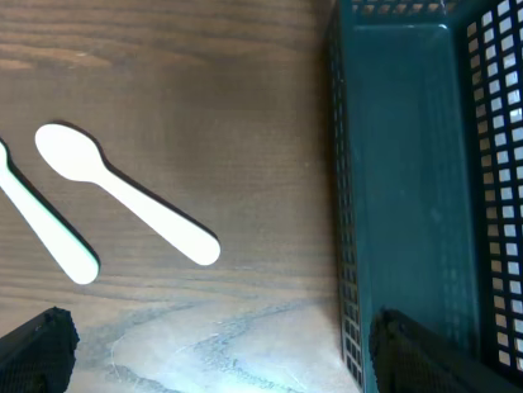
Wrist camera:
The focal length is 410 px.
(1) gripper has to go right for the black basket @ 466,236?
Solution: yes
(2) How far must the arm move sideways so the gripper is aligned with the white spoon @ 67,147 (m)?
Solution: 0.113 left
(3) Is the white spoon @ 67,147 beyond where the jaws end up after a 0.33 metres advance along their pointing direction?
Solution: no
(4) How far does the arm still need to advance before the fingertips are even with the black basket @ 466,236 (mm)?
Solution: 186
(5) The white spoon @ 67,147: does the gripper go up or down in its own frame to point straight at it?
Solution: down
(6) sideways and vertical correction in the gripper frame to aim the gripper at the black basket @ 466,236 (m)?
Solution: 0.185 right / 0.095 down
